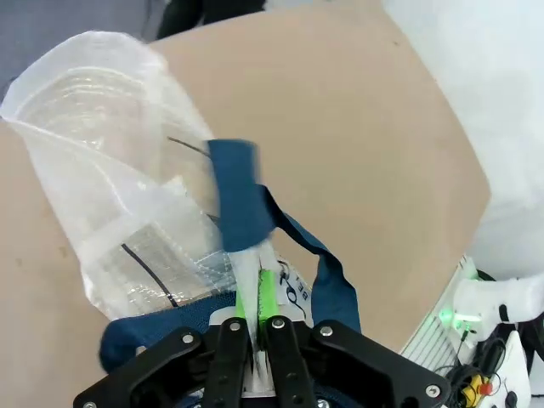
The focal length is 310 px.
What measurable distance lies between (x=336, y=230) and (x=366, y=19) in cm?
49.5

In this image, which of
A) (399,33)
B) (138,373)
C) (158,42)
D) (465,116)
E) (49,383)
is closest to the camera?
(138,373)

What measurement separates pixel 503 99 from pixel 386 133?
0.84 metres

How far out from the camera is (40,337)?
24.6 cm

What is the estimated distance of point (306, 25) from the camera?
1.558ft

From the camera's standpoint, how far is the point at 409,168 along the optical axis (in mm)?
519

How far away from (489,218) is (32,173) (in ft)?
5.29

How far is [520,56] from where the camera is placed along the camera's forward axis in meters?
0.74

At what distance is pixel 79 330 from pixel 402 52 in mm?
785

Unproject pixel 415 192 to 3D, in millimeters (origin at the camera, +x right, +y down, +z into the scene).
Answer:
(247, -49, 515)

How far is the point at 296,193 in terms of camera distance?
407 mm

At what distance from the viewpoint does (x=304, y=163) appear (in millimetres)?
421

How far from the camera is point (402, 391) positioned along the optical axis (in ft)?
0.24

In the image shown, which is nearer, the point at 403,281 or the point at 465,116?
the point at 403,281

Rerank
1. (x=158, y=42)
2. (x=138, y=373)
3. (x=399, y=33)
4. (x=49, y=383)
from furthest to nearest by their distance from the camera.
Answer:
1. (x=399, y=33)
2. (x=158, y=42)
3. (x=49, y=383)
4. (x=138, y=373)

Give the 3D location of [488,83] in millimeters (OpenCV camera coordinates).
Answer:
(813, -525, 907)

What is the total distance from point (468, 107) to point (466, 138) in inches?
21.76

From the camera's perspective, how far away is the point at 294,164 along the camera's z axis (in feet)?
1.36

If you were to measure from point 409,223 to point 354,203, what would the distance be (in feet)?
0.41

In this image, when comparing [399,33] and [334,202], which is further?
[399,33]

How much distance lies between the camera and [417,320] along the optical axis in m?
0.47

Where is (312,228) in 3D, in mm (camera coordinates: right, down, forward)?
(46, 12, 408)
